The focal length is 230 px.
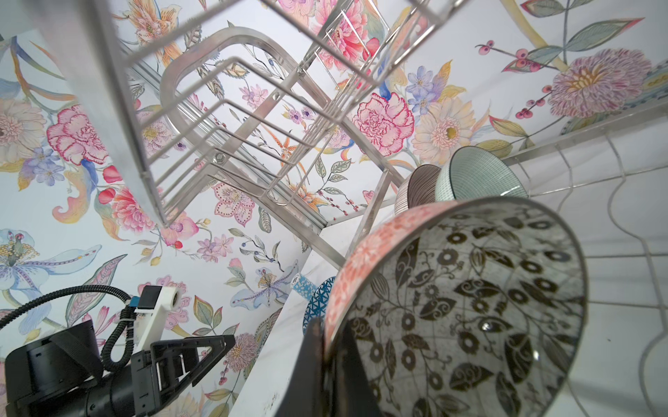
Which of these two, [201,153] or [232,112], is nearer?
[201,153]

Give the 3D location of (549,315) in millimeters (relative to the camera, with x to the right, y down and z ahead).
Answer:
(104, 51, 107)

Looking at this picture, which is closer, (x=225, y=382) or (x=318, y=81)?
(x=318, y=81)

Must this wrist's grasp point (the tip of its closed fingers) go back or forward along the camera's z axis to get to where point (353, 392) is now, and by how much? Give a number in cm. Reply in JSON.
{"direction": "back", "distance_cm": 3.5}

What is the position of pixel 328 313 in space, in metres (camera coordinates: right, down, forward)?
(0.001, 0.039, 0.083)

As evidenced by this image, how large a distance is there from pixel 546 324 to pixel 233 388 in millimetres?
775

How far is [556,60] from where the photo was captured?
1.033 feet

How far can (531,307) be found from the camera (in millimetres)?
113

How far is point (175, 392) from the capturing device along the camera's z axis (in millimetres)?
266

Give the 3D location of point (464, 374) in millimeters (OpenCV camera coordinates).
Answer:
(73, 87, 122)

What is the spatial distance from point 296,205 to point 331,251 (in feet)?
1.996

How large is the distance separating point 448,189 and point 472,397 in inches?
6.05

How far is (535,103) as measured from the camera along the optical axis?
35.5 cm

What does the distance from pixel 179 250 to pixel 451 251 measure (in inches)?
28.26

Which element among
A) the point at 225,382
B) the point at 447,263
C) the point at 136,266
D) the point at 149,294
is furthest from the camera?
the point at 225,382

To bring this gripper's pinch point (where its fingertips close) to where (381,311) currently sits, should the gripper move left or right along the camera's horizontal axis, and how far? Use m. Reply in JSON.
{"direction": "right", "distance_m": 0.032}

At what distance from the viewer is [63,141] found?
57.5cm

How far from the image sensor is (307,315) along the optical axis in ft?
1.516

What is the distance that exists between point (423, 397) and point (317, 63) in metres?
0.502

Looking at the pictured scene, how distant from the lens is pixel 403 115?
0.467 metres

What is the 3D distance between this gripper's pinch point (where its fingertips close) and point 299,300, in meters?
0.598

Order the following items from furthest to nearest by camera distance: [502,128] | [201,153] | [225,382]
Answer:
[225,382]
[502,128]
[201,153]

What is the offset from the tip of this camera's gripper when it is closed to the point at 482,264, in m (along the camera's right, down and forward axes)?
(0.084, -0.017, 0.029)

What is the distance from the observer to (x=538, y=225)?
94mm

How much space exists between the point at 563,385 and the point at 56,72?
3.325 ft

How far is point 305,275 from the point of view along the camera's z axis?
71.7cm

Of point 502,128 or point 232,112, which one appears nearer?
point 502,128
